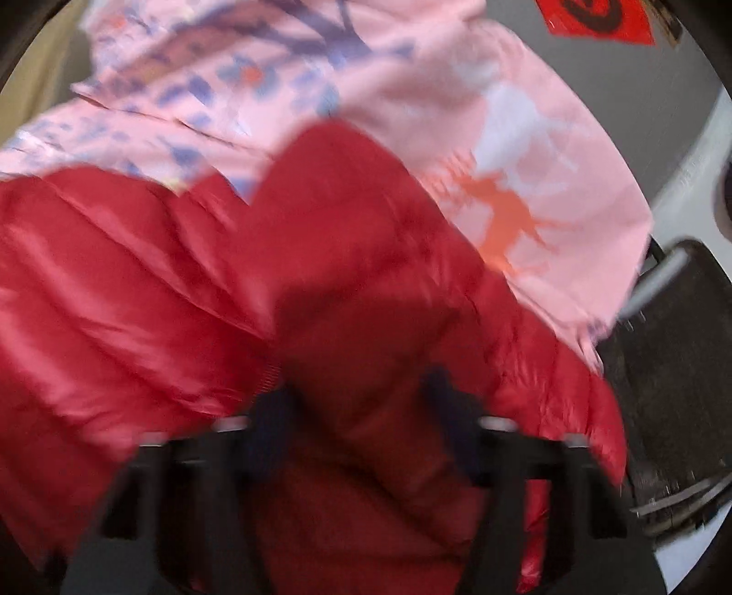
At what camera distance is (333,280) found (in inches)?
4.83

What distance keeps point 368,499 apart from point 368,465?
0.015 meters

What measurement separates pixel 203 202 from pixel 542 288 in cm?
42.9

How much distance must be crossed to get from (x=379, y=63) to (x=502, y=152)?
6.27 inches

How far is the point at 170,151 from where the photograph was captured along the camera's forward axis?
0.633ft

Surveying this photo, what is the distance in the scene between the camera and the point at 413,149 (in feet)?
0.865

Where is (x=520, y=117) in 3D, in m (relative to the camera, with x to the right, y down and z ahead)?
(0.166, -0.195, 0.218)

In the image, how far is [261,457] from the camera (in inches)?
2.83

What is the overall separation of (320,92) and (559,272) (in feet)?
1.285

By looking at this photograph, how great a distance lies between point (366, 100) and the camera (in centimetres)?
21.5

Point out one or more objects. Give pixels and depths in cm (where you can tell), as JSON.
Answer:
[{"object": "jacket", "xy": [347, 274], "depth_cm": 12.5}, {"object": "dark chair", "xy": [673, 366]}, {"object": "red paper sign", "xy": [594, 18]}]

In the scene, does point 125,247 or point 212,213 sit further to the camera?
point 212,213

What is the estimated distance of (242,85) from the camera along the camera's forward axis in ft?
0.729

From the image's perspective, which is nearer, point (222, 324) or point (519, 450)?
point (519, 450)

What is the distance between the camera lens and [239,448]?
7.0cm

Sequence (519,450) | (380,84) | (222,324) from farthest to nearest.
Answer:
(380,84) → (222,324) → (519,450)

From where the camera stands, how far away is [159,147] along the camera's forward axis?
19.0 centimetres

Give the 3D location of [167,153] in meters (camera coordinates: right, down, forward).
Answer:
(-0.185, -0.139, 0.190)
